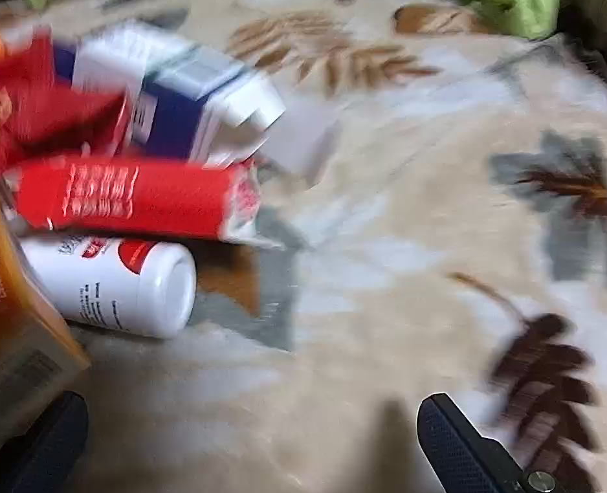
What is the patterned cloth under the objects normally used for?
Covering a surface

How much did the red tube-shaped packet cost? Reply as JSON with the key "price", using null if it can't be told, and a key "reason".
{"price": null, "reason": "The photo doesn't show what it cost."}

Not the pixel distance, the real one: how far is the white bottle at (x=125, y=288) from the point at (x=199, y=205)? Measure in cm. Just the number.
3.3

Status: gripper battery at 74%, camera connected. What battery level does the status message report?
The gripper battery is reported at 74%.

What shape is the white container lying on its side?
It is a cylinder with a rounded end.

